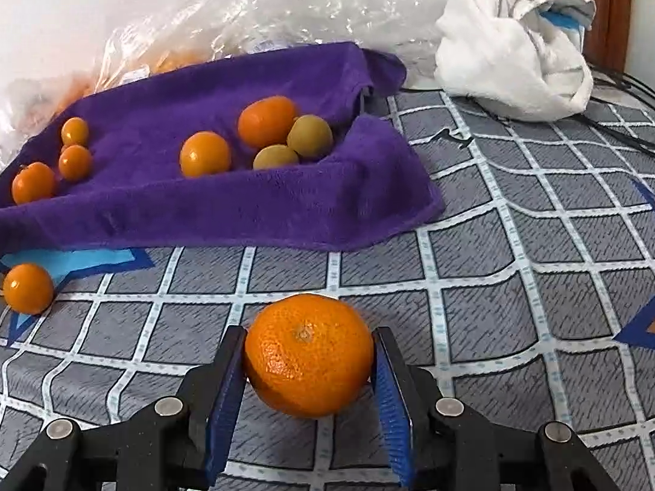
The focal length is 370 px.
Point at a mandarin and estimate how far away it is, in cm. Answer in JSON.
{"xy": [309, 355], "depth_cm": 9.9}
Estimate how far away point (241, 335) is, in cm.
11.1
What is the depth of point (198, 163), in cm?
20.6
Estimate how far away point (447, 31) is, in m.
0.263
